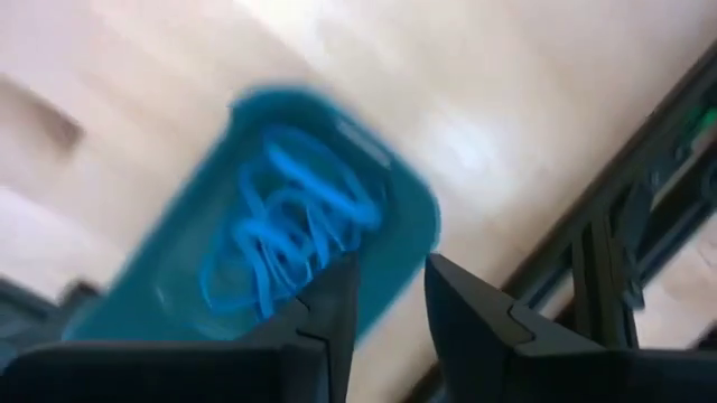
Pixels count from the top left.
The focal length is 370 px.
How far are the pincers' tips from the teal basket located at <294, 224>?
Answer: 9.5 cm
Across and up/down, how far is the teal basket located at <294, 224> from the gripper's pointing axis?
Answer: 4.5 cm left, 2.2 cm down
